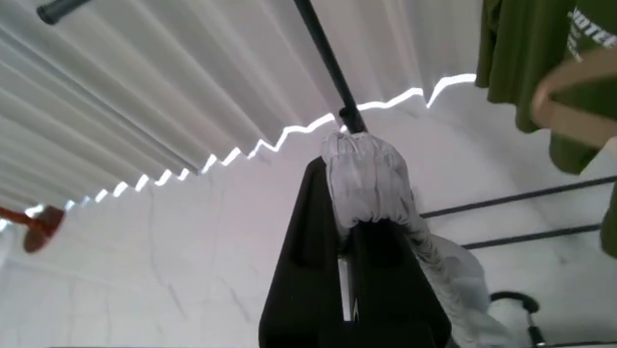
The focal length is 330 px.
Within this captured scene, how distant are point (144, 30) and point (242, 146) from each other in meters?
0.74

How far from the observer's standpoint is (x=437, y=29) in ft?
4.08

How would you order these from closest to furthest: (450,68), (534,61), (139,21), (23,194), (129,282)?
1. (534,61)
2. (139,21)
3. (450,68)
4. (129,282)
5. (23,194)

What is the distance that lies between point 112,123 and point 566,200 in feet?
6.30

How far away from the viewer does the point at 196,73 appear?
4.466 ft

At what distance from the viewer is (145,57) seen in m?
1.28

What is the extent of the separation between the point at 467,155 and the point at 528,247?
396 mm

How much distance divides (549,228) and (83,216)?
2.47m

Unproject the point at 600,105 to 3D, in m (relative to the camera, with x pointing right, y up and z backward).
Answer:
(0.509, 0.119, -0.562)

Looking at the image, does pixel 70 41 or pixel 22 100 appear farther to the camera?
pixel 22 100

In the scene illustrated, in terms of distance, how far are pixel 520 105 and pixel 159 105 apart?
4.648 feet

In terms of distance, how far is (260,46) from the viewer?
50.77 inches

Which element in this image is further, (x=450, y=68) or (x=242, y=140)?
(x=242, y=140)

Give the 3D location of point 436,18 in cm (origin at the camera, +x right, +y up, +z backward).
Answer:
(47.7, 57.9, -120.4)

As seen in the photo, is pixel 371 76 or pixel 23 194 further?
pixel 23 194

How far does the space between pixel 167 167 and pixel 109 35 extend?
85.2 centimetres

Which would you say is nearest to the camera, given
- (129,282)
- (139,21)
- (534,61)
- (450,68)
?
(534,61)

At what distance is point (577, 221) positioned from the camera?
3.311 feet

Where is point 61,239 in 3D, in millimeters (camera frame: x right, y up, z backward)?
(-1582, -419, -2040)

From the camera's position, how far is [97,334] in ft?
5.10

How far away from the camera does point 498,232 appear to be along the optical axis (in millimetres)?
1089

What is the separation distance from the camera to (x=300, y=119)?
5.426 feet

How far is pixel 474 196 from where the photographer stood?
1.19m
